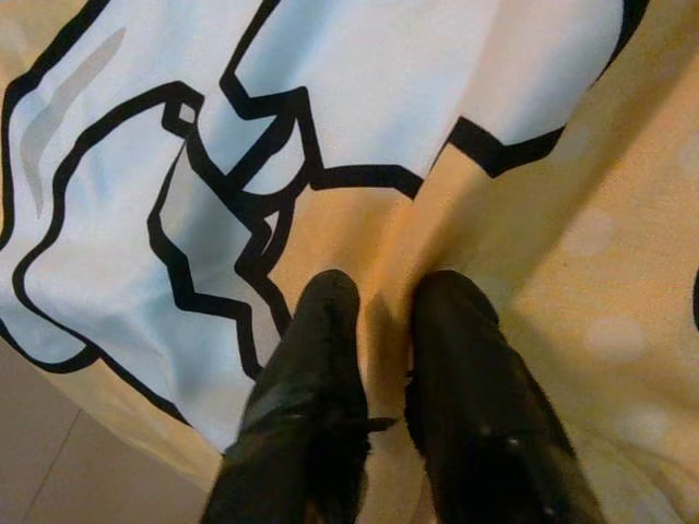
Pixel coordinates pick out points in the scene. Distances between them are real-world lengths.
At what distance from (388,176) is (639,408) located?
0.078 meters

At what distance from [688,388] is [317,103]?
110 mm

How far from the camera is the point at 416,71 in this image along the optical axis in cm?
10.1

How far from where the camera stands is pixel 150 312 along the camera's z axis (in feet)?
0.422

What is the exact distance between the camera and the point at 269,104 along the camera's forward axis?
12.1cm

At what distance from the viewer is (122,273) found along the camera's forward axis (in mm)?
132

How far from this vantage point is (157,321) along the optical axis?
128 millimetres

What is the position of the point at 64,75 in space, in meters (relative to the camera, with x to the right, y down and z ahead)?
(-0.097, -0.064, 0.151)

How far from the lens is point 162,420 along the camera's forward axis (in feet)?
0.469

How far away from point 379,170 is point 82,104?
0.109 meters

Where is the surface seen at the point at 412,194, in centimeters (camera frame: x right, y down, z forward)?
(1.5, -1.5, 10.4)

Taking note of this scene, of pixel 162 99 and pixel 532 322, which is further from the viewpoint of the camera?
pixel 162 99

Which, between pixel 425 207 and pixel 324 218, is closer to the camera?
pixel 425 207

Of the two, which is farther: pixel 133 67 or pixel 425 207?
pixel 133 67

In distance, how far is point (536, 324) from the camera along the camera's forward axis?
102mm

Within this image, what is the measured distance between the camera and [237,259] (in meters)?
0.128

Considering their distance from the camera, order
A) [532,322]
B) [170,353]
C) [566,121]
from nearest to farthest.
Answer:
[566,121], [532,322], [170,353]

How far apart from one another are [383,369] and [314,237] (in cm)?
4.3

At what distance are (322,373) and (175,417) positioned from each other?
95mm

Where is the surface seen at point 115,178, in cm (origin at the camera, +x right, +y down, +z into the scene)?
(-7.3, -2.6, 13.8)

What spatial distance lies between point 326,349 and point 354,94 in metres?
0.072

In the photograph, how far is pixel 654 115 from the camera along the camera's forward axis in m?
0.085

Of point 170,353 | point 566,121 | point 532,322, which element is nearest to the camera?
point 566,121
